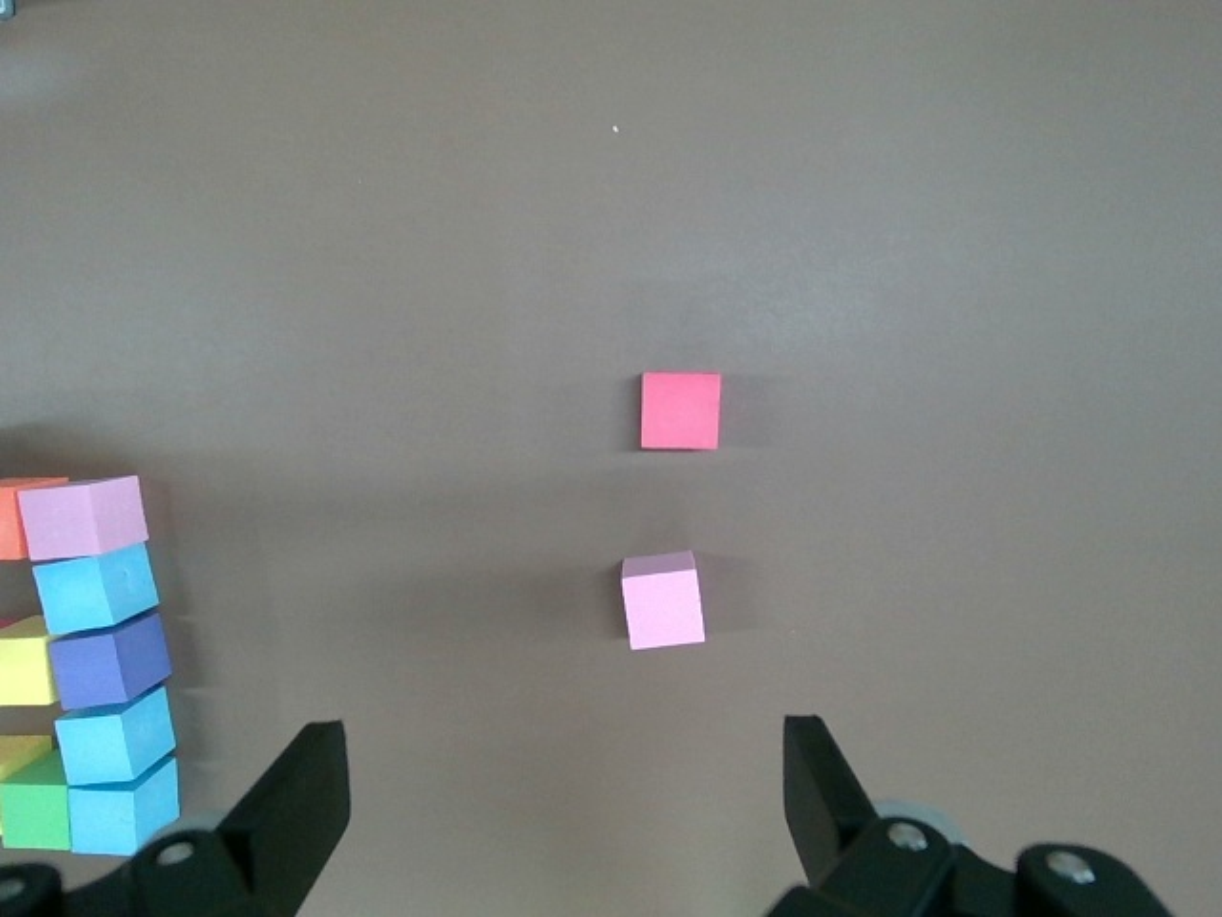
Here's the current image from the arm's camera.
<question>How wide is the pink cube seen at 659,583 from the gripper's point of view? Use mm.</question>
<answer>I'd put it at 61 mm.</answer>
